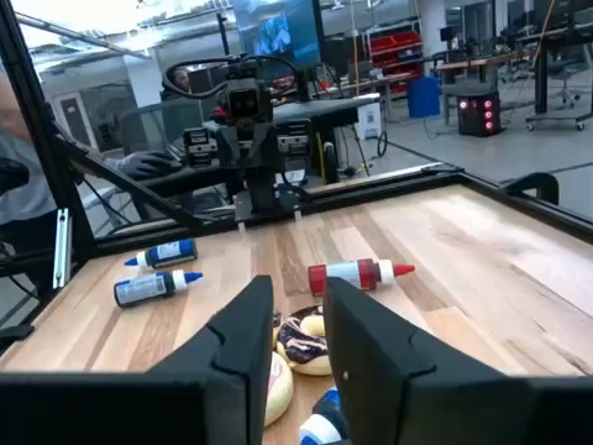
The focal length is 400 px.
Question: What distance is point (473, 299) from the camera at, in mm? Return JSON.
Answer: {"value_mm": 430}

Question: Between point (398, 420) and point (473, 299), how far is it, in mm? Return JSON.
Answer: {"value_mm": 405}

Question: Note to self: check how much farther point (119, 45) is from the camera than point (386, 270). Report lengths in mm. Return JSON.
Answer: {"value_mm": 3788}

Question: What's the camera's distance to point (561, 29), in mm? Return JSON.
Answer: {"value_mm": 4130}

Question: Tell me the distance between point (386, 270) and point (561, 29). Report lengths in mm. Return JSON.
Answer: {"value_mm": 4821}

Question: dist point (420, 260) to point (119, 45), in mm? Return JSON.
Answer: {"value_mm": 4722}

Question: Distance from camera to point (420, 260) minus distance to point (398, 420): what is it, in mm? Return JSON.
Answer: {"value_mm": 466}

